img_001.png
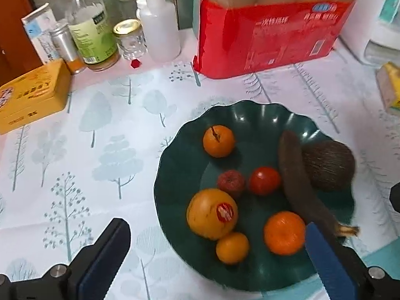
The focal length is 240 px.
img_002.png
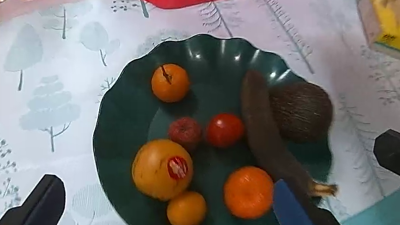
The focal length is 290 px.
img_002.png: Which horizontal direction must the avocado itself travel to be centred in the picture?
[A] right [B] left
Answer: B
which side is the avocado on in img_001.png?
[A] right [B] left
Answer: A
